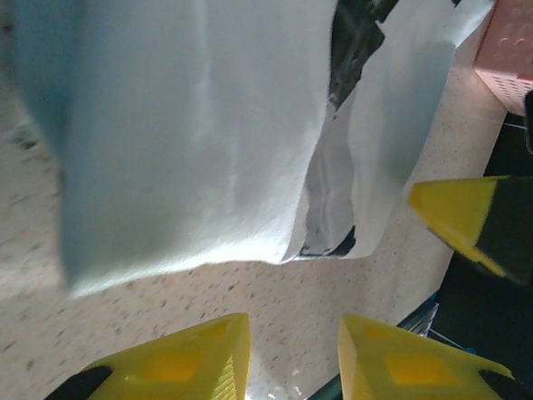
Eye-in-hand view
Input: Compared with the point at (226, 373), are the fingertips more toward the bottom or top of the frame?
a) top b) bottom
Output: a) top
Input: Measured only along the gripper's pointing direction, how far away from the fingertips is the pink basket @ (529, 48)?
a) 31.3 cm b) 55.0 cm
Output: a) 31.3 cm
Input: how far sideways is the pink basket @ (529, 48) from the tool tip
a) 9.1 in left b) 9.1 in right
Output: b) 9.1 in right
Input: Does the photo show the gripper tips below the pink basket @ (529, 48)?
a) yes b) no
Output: a) yes
